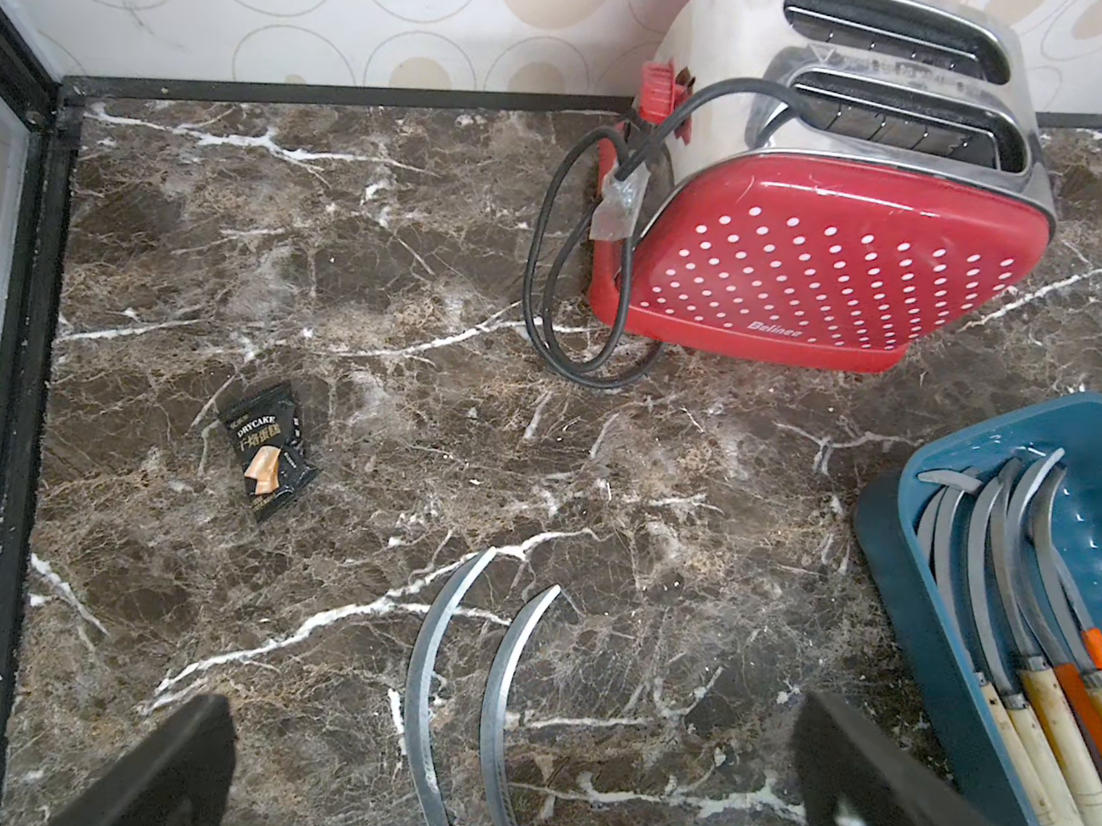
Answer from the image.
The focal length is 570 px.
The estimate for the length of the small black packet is 0.076 m.
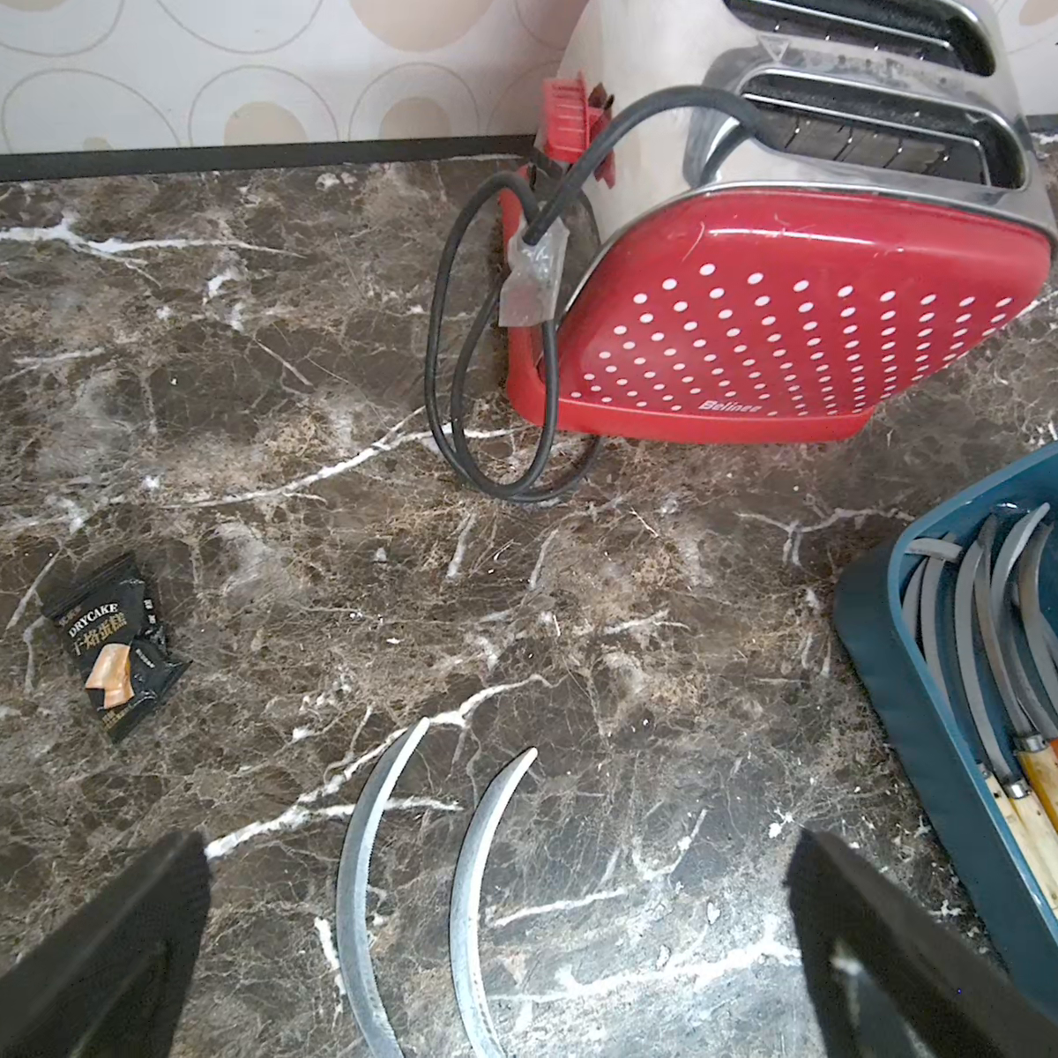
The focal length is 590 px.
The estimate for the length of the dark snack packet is 0.075 m.
